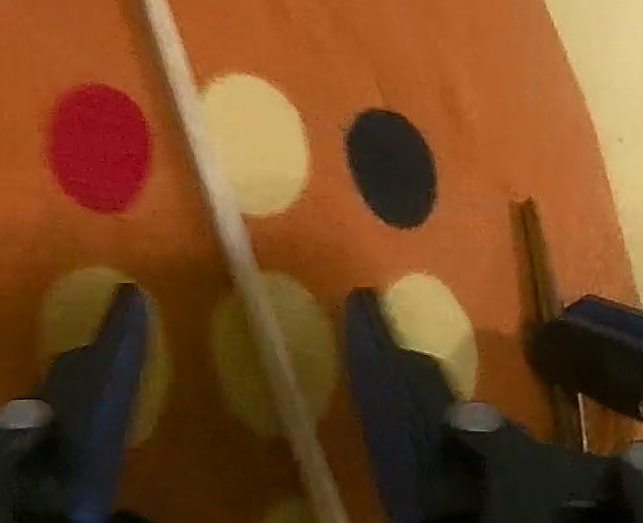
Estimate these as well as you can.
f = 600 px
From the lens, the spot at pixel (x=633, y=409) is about 132 mm away.
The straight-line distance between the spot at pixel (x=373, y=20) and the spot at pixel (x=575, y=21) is 98 mm.
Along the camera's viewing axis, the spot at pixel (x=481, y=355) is 159 mm out.
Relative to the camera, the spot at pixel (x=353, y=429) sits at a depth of 142 mm.
